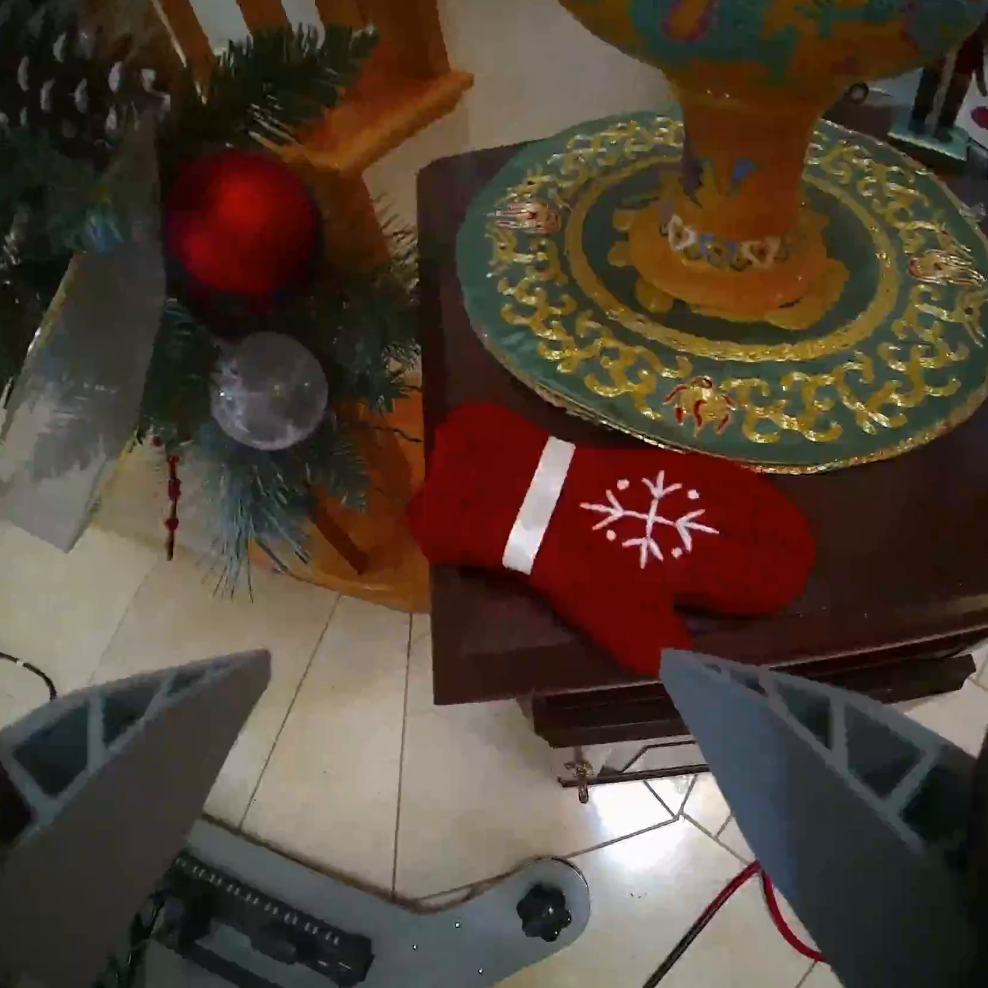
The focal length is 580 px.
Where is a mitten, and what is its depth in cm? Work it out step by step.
Location: (613, 531)
Edge pixels: (425, 481), (791, 602)
Size in the image = √((791 − 425)² + (602 − 481)²) = 385 px
True size ≈ 12.0 cm
Distance = focal length × true size ÷ size in the image = 580 × 12.0 ÷ 385 = 18.1 cm
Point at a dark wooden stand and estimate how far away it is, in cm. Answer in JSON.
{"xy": [865, 578], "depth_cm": 17.7}
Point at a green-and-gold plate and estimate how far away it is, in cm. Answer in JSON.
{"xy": [538, 330], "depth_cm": 24.2}
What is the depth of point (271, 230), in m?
0.253
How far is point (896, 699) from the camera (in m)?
0.323
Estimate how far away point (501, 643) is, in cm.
19.0
